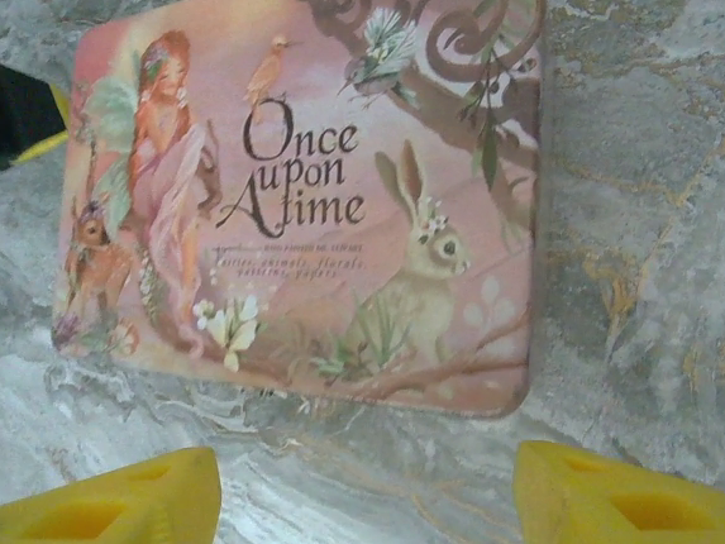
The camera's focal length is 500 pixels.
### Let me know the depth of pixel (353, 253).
19.0 centimeters

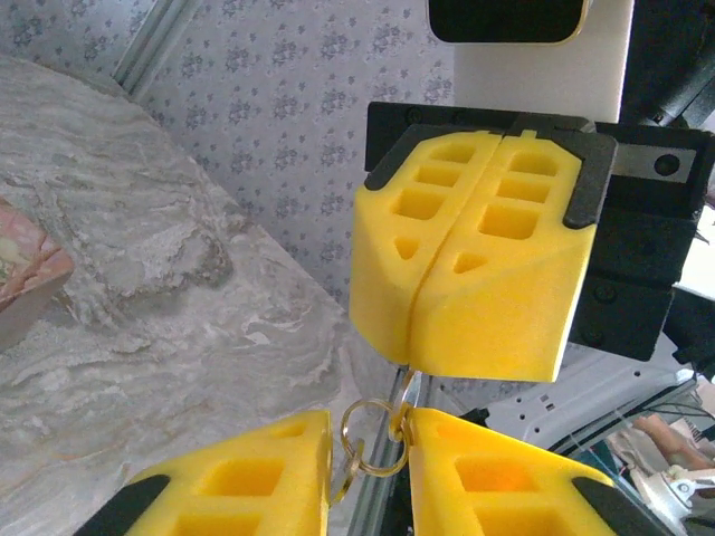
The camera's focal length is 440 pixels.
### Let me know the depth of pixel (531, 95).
13.5 centimeters

